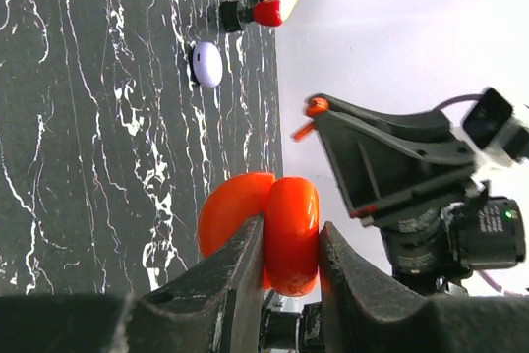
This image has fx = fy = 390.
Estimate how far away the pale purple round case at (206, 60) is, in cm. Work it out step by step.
True size ≈ 4.8 cm
Edge pixels: (206, 41), (206, 87)
Size in pixels = 87 - 41 = 46 px
Depth = focal length × true size / size in pixels = 390 × 4.8 / 46 = 40.7 cm
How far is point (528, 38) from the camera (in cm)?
73.5
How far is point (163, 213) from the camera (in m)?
0.35
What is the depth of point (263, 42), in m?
0.70
